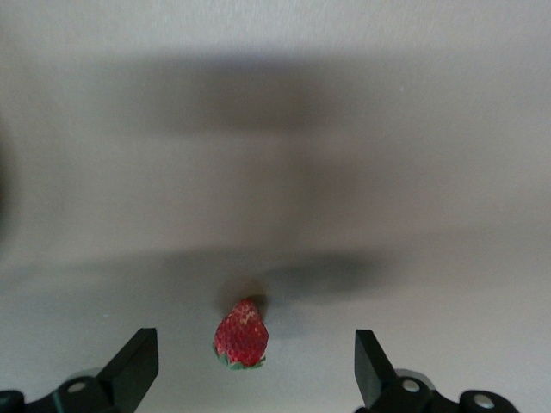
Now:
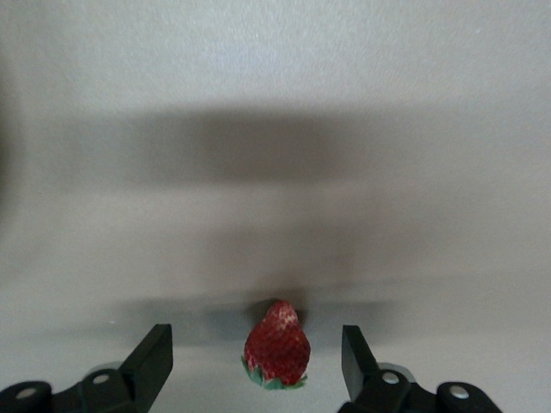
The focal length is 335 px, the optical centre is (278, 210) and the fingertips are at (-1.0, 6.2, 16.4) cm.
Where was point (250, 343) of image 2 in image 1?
[218, 334]
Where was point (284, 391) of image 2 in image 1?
[246, 370]
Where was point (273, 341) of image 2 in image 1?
[236, 333]
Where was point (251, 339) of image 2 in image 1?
[219, 331]
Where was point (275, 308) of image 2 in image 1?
[239, 306]
